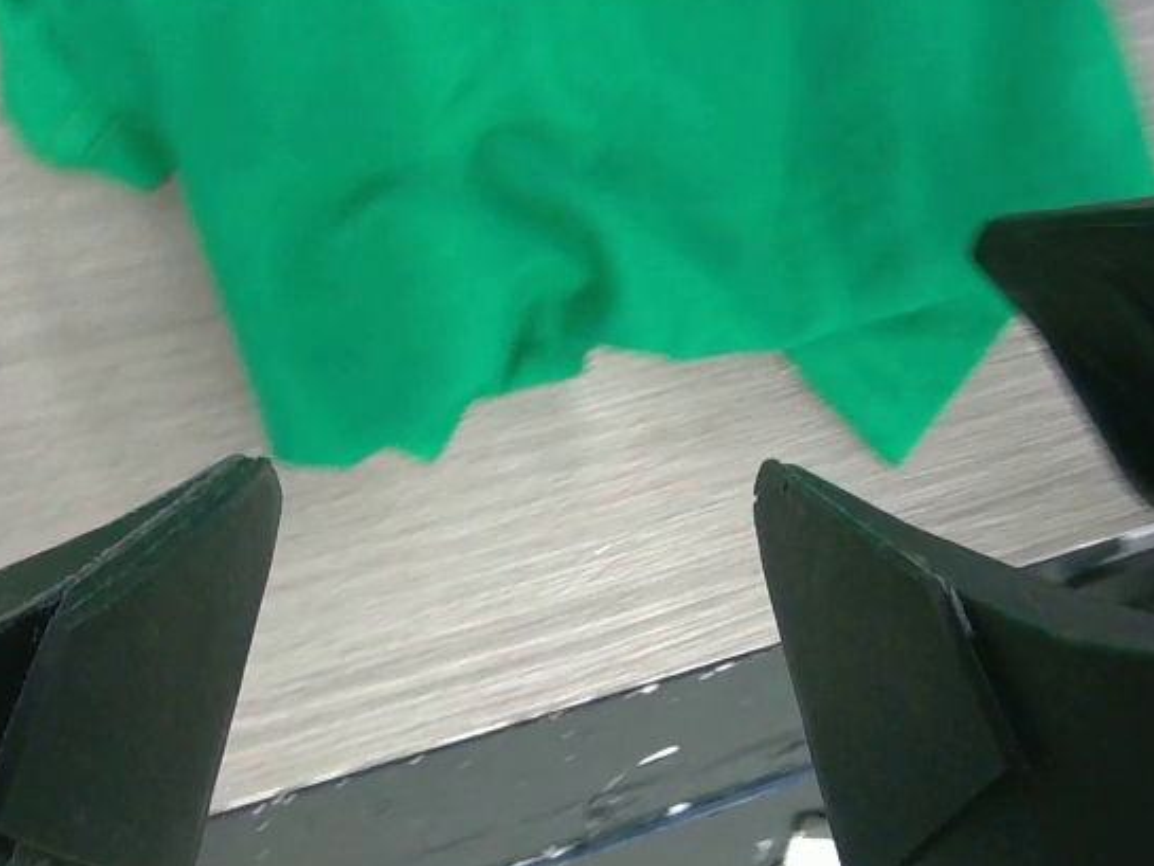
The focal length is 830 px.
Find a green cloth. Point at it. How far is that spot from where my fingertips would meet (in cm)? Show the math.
Where the fingertips would meet: at (514, 485), depth ≈ 14.9 cm
Green cloth: at (492, 125), depth ≈ 23.5 cm
Forward = object depth − fingertip depth = 23.5 − 14.9 = 8.6 cm
Right of the fingertips ≈ -0.8 cm
Down from the fingertips ≈ -9.1 cm
Straight-line distance = √(forward² + right² + down²) = √(8.6² + (-0.8)² + (-9.1)²) = 12.5 cm
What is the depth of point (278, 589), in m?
0.269
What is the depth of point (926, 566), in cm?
9.5
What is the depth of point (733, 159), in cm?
26.3
